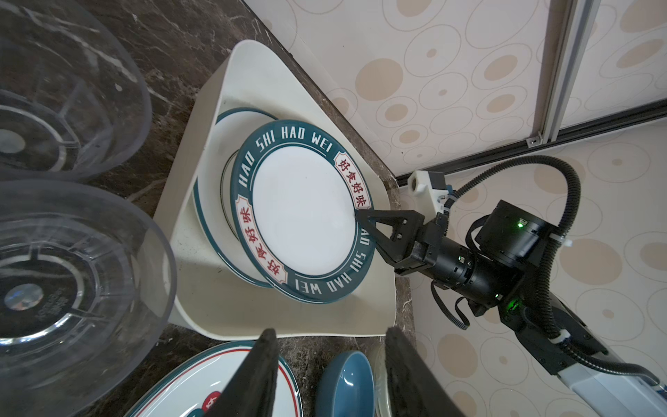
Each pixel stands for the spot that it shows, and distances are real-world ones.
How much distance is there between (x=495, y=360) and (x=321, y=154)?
0.713 metres

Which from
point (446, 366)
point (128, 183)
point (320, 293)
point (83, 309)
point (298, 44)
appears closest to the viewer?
point (83, 309)

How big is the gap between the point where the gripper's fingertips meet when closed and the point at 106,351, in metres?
0.111

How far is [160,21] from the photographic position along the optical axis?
0.766ft

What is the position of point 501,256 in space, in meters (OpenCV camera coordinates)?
(0.203, 0.054, 0.278)

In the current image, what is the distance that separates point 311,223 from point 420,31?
0.395 m

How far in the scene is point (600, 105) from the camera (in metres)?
0.573

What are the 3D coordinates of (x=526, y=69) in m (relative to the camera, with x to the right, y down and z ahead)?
(0.411, -0.273, 0.489)

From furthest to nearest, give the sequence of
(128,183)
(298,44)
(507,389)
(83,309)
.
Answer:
1. (507,389)
2. (298,44)
3. (128,183)
4. (83,309)

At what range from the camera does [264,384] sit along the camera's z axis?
7.5cm

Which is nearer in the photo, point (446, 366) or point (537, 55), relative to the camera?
point (537, 55)

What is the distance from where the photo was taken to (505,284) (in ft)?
0.950

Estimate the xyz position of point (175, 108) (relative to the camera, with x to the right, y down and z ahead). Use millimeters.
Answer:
(-152, -91, 229)

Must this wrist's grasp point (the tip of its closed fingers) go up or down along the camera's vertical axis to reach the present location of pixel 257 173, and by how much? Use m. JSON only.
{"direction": "up", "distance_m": 0.084}

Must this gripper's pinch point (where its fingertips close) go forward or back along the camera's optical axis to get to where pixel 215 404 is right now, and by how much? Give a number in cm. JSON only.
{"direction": "back", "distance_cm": 3.4}

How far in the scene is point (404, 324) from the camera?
63.1cm

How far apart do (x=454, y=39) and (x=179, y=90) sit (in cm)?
47.2

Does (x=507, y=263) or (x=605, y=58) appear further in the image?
(x=605, y=58)

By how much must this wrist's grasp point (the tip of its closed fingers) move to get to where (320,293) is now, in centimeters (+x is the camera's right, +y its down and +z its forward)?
(-0.9, 3.2, 15.3)

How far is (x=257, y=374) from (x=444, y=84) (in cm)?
62.0

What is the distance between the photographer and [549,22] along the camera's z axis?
40.7 centimetres

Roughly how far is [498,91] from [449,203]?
0.398 m

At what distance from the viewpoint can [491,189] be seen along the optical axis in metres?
0.738

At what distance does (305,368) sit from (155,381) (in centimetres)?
17.8

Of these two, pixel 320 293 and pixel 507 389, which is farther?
pixel 507 389

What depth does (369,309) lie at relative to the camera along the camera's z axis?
404 millimetres

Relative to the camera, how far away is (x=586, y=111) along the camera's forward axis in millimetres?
592
